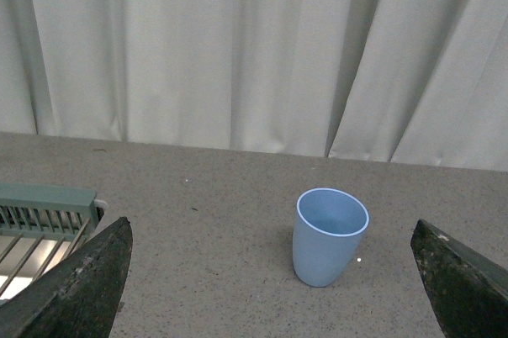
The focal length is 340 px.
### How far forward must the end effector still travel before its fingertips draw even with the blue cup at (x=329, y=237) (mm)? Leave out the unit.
183

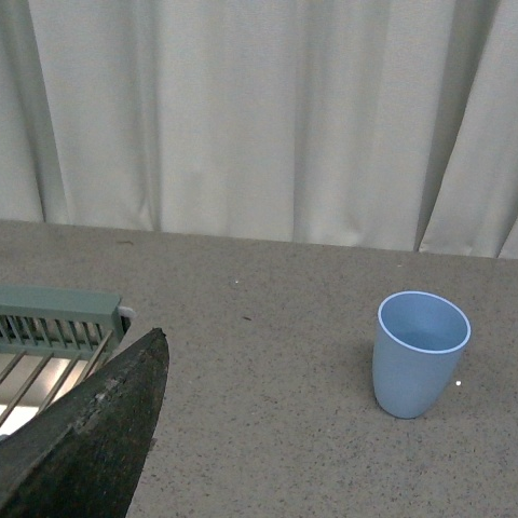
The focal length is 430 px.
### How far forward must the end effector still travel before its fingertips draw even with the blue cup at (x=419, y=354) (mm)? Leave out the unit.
183

